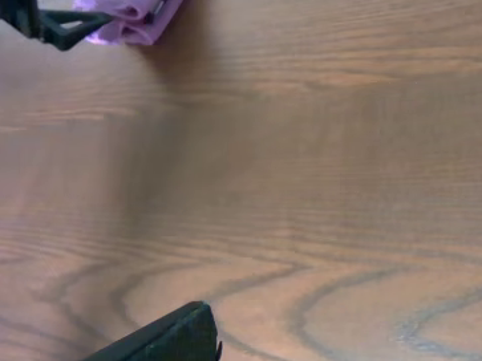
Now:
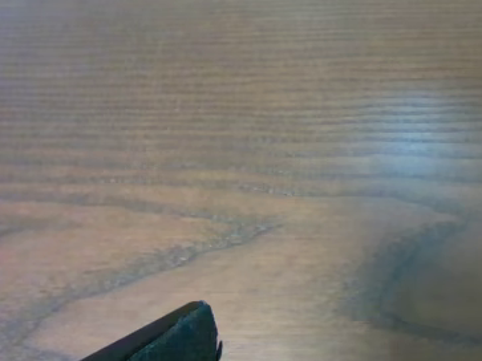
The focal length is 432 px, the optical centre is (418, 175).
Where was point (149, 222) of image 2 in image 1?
[468, 268]
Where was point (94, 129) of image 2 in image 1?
[423, 207]
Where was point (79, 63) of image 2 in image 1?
[404, 162]
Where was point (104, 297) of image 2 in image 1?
[451, 313]
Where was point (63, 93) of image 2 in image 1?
[399, 183]
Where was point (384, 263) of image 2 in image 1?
out of view
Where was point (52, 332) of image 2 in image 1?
[427, 331]
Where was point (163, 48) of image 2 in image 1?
[453, 149]
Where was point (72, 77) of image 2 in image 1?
[402, 172]
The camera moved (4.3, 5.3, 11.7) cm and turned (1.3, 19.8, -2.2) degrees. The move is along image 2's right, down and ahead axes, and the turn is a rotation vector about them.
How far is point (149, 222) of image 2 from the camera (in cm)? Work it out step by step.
Match in image 1: (468, 268)
Lens distortion: small
With the camera's turn undone = (468, 268) rotated by (-1.3, -19.8, 2.2) degrees = (313, 280)
Disparity in x = 313 - 149 = 164 px
Pixels from centre = 313 - 418 = -105 px
Depth = (focal length · move right - pixels from centre · move ahead) / disparity = (432 · 4.3 - (-105) · 11.7) / 164 = (1857.6 - (-1228.5)) / 164 = 3086.1 / 164 = 18.8 cm
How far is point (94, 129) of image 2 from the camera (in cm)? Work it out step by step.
Match in image 1: (423, 207)
Lens distortion: small
With the camera's turn undone = (423, 207) rotated by (-1.3, -19.8, 2.2) degrees = (266, 216)
Disparity in x = 266 - 94 = 172 px
Pixels from centre = 266 - 418 = -152 px
Depth = (focal length · move right - pixels from centre · move ahead) / disparity = (432 · 4.3 - (-152) · 11.7) / 172 = (1857.6 - (-1778.4)) / 172 = 3636 / 172 = 21.1 cm
